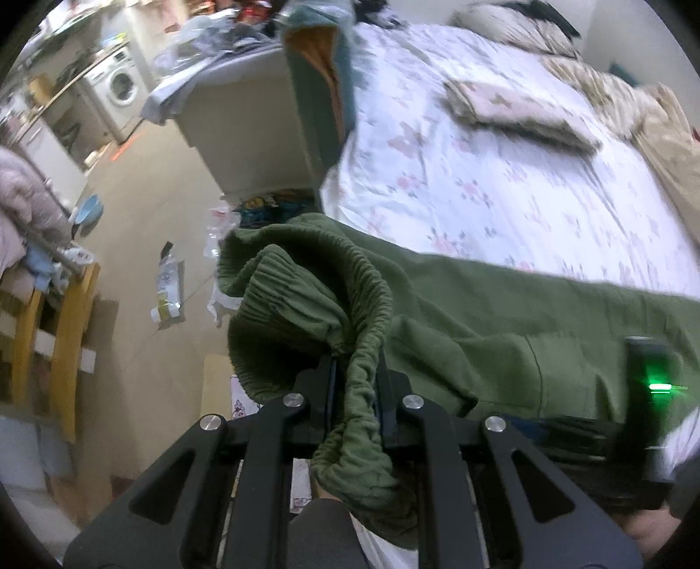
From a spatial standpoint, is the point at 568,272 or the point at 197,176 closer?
the point at 568,272

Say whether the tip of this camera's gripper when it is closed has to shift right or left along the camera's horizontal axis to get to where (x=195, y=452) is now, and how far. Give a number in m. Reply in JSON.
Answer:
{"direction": "left", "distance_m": 0.042}

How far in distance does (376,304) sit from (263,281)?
0.050 metres

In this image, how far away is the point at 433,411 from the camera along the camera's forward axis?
0.240 feet

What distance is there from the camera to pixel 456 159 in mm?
352

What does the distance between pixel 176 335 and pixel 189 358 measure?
0.100m

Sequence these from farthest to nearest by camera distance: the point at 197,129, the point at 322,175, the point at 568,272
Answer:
the point at 197,129 > the point at 322,175 > the point at 568,272

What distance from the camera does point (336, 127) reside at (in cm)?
34.3

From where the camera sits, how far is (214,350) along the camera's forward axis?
0.713 metres

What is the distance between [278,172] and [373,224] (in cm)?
51.4

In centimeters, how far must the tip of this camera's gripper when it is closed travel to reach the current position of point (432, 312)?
12.2

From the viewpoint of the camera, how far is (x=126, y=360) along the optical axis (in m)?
0.705

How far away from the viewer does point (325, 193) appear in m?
0.364

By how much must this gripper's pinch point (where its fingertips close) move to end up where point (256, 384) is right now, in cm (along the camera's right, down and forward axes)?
(-5.3, 2.3, 0.7)

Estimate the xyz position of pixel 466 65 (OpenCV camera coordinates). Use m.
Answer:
(0.334, -0.630, 0.544)

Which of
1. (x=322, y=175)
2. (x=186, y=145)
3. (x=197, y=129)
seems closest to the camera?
(x=322, y=175)

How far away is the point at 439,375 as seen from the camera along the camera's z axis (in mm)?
190

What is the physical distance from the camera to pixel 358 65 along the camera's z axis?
1.506 ft

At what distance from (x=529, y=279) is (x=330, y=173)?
30.4 centimetres

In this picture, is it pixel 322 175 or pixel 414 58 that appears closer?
pixel 322 175

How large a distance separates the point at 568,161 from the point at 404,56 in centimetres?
51.2

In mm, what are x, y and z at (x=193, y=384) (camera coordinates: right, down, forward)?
(-479, 312, 670)

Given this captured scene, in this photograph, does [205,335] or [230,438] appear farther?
[205,335]

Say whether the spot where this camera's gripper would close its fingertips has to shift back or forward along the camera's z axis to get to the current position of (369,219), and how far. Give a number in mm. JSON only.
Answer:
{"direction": "forward", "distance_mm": 178}

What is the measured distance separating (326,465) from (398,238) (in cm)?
25.9

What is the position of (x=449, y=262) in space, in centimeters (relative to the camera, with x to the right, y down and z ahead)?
(10.0, -1.9, 26.4)

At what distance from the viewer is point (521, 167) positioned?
352 millimetres
